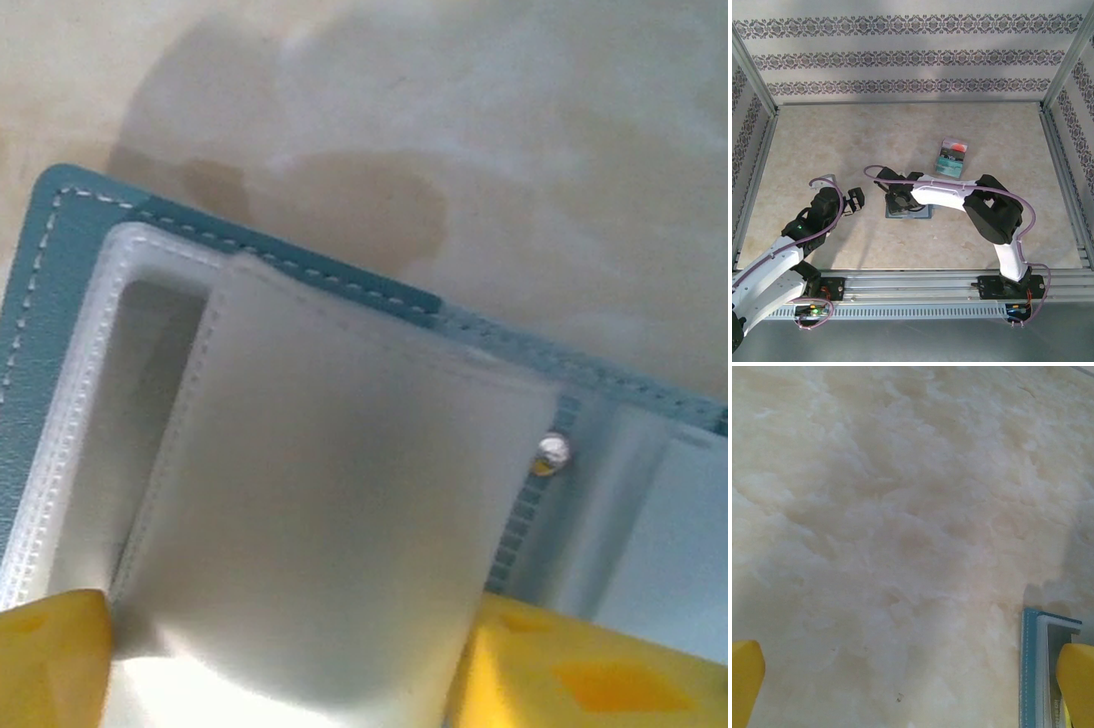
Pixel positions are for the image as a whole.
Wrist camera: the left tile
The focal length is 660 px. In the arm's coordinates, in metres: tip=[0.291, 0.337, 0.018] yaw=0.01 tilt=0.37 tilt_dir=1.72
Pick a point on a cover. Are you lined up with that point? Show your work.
Cover: at (7, 434)
Going straight down, the gripper lands at: (274, 623)
Error right in the picture: about -0.042 m
Error up in the picture: about 0.025 m
Picture right, in the arm's axes = (cos(yaw), sin(yaw)) = (cos(0.01), sin(0.01)) = (1.000, 0.010)
Picture up, in the arm's axes = (-sin(yaw), cos(yaw)) = (-0.010, 1.000)
Move = error right * picture right + error up * picture up = -0.042 * (1.000, 0.010) + 0.025 * (-0.010, 1.000) = (-0.042, 0.025) m
Goal = tip + move = (0.291, 0.337) + (-0.042, 0.025) = (0.249, 0.362) m
Distance to move = sqrt((-0.042)^2 + 0.025^2) = 0.049 m
Lined up (within 0.02 m)? 0.049 >= 0.02, so no
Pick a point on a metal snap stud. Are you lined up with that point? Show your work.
Metal snap stud: at (551, 456)
Going straight down, the gripper lands at: (274, 623)
Error right in the picture: about 0.040 m
Error up in the picture: about 0.024 m
Picture right, in the arm's axes = (cos(yaw), sin(yaw)) = (cos(0.01), sin(0.01)) = (1.000, 0.010)
Picture up, in the arm's axes = (-sin(yaw), cos(yaw)) = (-0.010, 1.000)
Move = error right * picture right + error up * picture up = 0.040 * (1.000, 0.010) + 0.024 * (-0.010, 1.000) = (0.040, 0.024) m
Goal = tip + move = (0.291, 0.337) + (0.040, 0.024) = (0.331, 0.361) m
Distance to move = sqrt(0.040^2 + 0.024^2) = 0.047 m
Lined up (within 0.02 m)? 0.047 >= 0.02, so no
